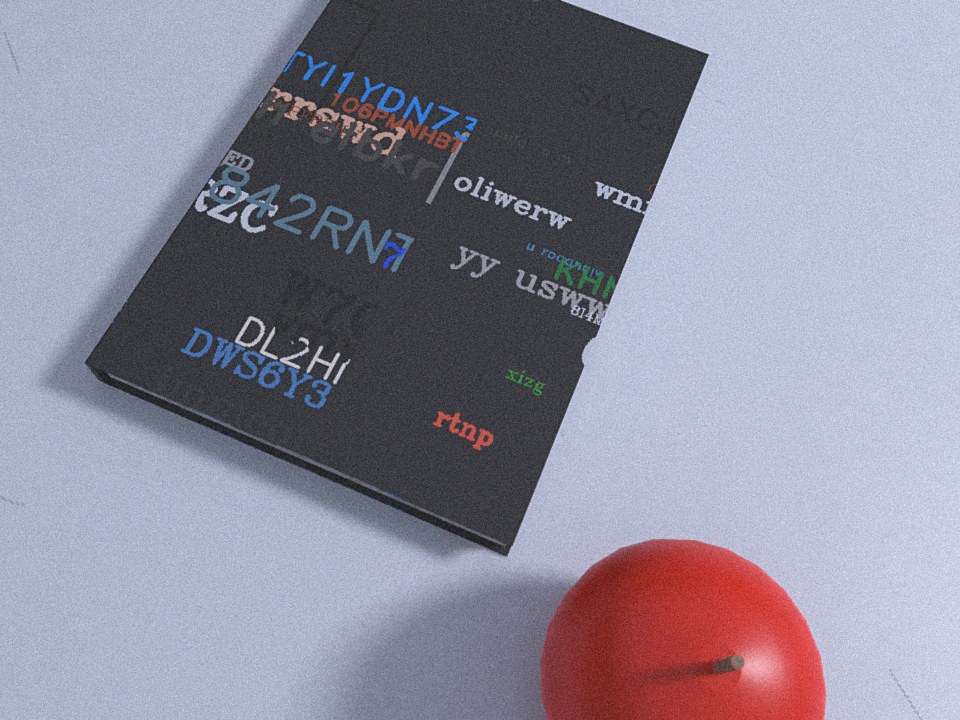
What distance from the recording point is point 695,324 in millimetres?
259

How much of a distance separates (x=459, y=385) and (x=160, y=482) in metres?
0.082

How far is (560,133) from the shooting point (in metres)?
0.267

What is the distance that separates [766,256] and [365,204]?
0.124 meters

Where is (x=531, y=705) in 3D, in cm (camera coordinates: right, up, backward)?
(1.2, -8.4, -21.2)

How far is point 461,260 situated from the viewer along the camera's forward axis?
246mm

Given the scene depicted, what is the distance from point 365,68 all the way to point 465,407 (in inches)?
4.58

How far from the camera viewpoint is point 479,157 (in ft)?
0.858

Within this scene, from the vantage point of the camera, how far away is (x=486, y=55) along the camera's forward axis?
0.912 ft

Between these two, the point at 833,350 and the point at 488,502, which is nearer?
the point at 488,502

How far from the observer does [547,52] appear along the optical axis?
0.920ft

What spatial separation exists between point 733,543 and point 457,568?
0.242 ft

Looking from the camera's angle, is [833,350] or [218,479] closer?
[218,479]

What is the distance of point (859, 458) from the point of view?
0.805 feet

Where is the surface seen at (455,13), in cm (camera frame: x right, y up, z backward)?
(-0.8, 11.2, -28.4)

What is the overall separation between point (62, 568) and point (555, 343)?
13.8cm

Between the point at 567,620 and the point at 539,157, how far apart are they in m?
0.140

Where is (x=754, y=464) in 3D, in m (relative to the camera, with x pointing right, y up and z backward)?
(0.076, -0.029, -0.242)

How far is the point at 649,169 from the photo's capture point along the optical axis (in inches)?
10.41

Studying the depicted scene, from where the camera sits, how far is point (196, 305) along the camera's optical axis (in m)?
0.235

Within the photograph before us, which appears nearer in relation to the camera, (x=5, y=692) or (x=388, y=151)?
(x=5, y=692)
